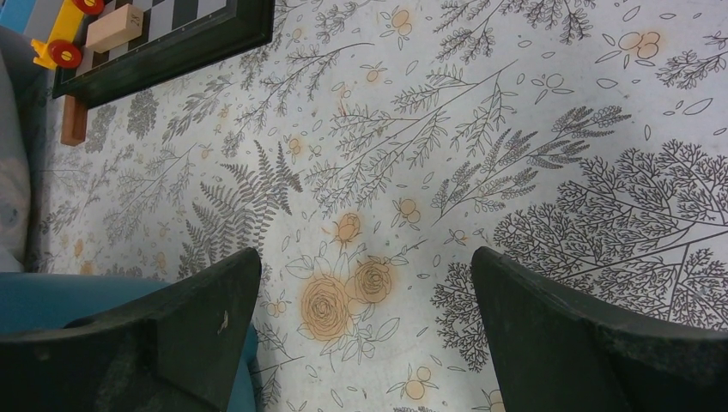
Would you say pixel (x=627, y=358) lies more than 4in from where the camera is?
no
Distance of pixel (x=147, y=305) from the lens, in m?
0.088m
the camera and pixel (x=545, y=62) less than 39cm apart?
yes
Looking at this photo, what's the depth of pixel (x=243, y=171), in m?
0.309m
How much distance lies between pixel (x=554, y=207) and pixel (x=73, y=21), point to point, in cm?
50.7cm
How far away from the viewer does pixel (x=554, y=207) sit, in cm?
18.9cm
